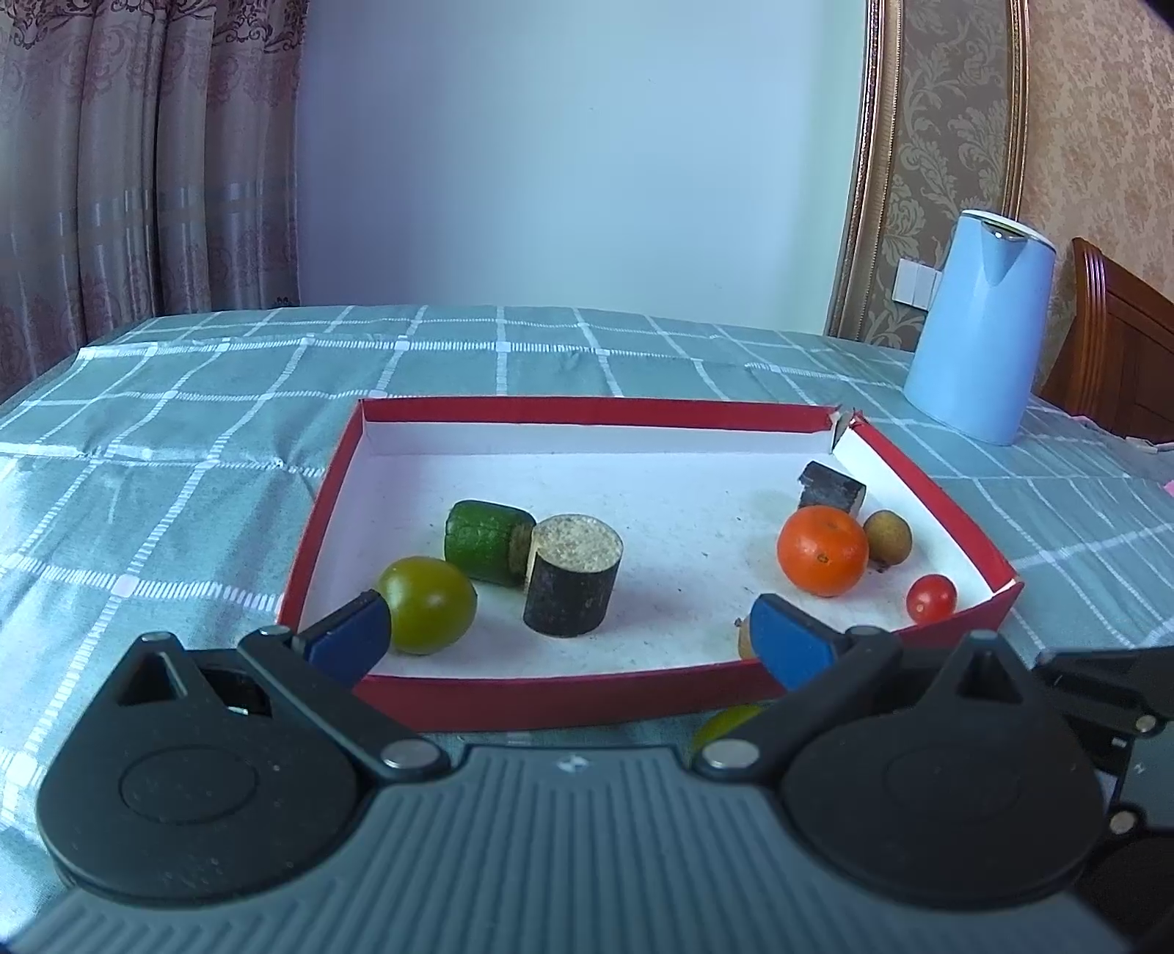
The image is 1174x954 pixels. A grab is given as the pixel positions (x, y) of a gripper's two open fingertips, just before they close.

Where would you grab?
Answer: [[500, 584], [637, 602]]

